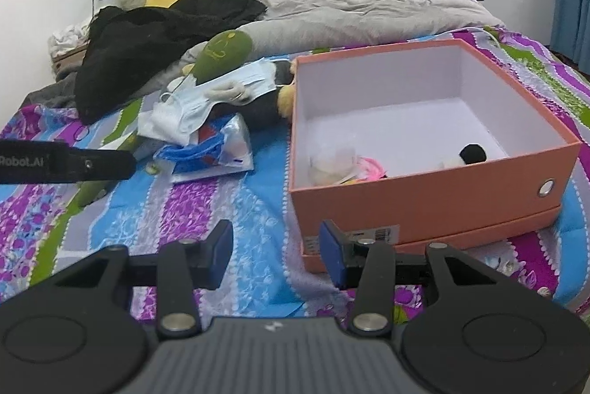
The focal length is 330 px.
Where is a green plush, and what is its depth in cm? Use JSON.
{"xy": [226, 52], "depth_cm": 57.6}
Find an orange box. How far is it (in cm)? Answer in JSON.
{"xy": [406, 106], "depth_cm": 56.4}
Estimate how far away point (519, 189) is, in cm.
25.7
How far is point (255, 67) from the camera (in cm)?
55.9
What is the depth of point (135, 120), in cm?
73.5
